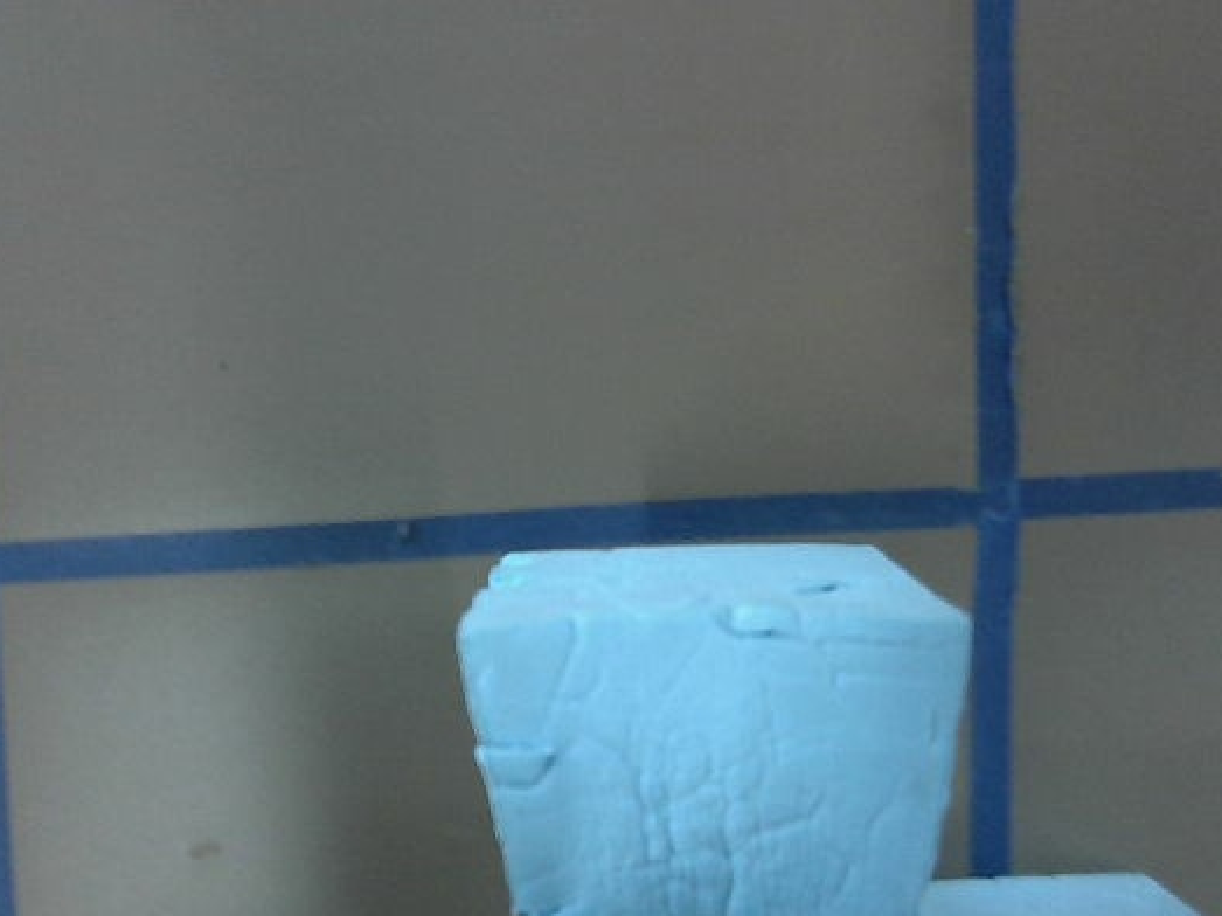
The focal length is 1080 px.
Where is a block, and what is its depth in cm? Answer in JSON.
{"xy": [711, 723], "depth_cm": 13.1}
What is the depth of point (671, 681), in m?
0.13
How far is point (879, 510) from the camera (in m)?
0.26
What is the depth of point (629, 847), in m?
0.13
